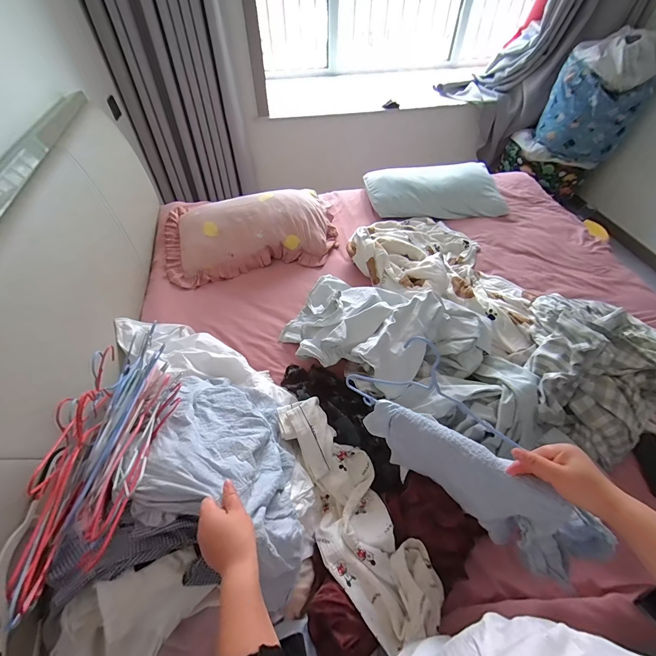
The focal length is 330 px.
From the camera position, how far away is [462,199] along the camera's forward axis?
1660 mm

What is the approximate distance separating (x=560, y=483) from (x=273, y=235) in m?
1.180

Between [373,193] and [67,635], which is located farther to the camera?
[373,193]

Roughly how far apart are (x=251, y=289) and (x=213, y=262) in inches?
7.66

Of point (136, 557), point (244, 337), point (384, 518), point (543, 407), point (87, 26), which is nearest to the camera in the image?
point (136, 557)

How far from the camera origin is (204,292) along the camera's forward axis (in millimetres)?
1275

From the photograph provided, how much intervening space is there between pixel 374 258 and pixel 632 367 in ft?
2.696

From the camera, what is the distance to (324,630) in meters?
0.589

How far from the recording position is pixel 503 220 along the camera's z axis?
64.58 inches

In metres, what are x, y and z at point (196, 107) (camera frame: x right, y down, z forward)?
(-0.772, -1.297, 1.946)

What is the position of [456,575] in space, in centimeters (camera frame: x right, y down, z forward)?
(27.4, 52.9, 70.7)

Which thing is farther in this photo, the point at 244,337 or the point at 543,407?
the point at 244,337

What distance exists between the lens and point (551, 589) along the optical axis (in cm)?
69.0

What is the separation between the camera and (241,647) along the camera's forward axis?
1.124 ft

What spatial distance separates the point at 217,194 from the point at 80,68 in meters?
0.884

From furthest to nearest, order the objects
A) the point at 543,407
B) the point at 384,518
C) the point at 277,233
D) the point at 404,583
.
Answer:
the point at 277,233
the point at 543,407
the point at 384,518
the point at 404,583

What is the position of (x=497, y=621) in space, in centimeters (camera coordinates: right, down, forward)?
(19.4, 33.6, 37.9)

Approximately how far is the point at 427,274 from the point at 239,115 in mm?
1653

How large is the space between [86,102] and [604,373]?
1.957m

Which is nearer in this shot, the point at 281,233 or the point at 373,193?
the point at 281,233

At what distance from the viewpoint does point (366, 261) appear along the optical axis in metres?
1.277

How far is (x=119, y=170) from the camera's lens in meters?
1.404

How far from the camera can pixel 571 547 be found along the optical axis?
0.591 metres
